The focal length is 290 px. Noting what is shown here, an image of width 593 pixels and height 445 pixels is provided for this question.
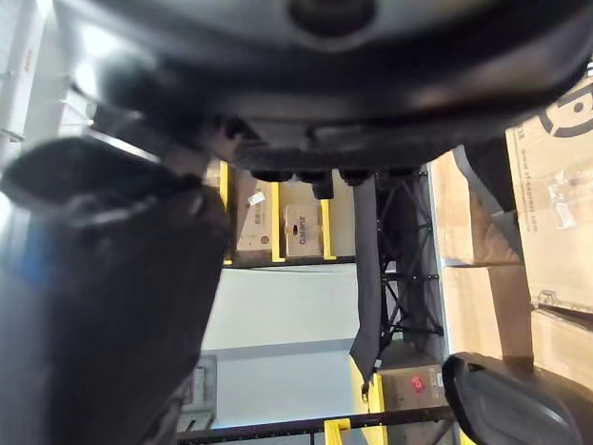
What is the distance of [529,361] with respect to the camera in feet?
1.20

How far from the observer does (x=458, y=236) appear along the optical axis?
0.49 metres

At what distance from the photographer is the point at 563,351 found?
12.02 inches

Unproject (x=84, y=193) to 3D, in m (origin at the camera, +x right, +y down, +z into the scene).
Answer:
(-0.035, -0.005, 0.048)

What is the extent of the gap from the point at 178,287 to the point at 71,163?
2.9 centimetres

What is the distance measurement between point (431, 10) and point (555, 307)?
1.356 feet

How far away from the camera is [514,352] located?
378 millimetres

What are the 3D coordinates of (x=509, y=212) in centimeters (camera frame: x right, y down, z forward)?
(28.7, -1.4, 37.7)

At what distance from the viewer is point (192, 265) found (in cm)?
6.2

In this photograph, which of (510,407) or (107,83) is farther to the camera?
(510,407)

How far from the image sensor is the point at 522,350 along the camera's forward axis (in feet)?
1.23

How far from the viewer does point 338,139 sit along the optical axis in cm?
6.3

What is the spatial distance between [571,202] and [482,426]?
0.33 meters

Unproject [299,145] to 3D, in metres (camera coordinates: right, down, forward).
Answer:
(0.001, -0.018, 0.067)

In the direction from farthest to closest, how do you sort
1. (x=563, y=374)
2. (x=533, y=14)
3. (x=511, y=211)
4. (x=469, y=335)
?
1. (x=469, y=335)
2. (x=511, y=211)
3. (x=563, y=374)
4. (x=533, y=14)

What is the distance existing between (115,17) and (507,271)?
50.4cm

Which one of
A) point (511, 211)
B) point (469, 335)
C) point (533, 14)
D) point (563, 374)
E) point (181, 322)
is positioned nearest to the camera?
point (533, 14)

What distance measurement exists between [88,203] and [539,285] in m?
0.45

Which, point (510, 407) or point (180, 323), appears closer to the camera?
point (180, 323)

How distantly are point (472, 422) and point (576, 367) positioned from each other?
7.61 inches

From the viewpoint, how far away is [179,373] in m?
0.06

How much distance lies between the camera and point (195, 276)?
63mm

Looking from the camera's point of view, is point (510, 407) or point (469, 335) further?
point (469, 335)
